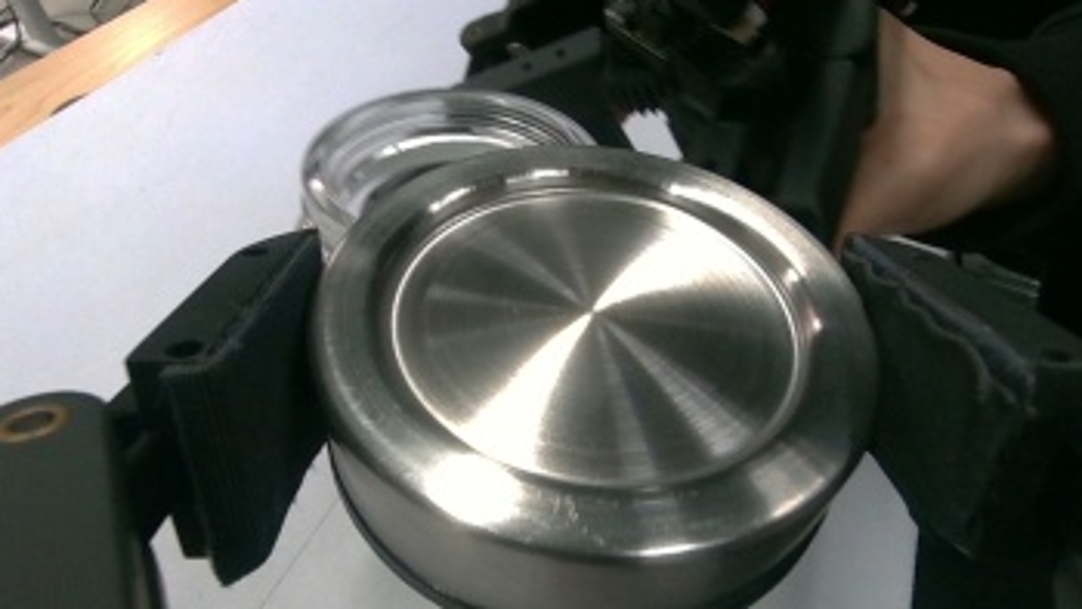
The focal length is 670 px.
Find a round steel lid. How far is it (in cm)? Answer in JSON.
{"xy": [595, 350], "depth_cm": 9.1}
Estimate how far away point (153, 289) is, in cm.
31.7
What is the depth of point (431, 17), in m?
0.485
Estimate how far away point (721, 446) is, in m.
0.082
